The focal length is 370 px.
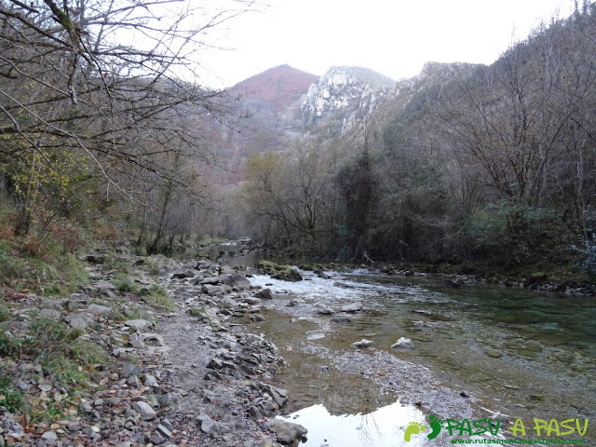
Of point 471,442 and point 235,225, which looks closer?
point 471,442

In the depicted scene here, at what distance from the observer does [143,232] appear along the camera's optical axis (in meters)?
20.5

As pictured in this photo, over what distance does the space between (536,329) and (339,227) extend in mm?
17330

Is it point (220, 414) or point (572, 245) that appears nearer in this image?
point (220, 414)

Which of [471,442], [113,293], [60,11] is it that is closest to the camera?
[60,11]

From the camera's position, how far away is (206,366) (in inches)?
184

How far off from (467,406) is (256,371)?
103 inches

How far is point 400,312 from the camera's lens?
936 cm

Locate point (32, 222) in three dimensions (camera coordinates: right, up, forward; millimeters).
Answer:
(-5949, 31, 8203)

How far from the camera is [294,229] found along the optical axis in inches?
1357

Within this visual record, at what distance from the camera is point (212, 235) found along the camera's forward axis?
48375 millimetres

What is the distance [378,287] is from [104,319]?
1013 cm

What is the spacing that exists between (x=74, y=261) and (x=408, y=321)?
788 centimetres

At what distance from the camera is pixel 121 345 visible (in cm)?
446

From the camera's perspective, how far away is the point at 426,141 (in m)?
21.7

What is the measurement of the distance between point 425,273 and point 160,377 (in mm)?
15442

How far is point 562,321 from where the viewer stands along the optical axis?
8.34 metres

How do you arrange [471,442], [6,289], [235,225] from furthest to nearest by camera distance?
[235,225]
[6,289]
[471,442]

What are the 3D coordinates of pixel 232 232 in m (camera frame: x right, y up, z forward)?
(-9.98, -1.34, 55.72)

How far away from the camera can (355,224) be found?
23688mm

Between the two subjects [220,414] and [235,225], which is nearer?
[220,414]

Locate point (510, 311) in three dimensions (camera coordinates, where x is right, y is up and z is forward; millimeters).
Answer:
(5500, -2275, 9477)

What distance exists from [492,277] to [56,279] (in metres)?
15.1
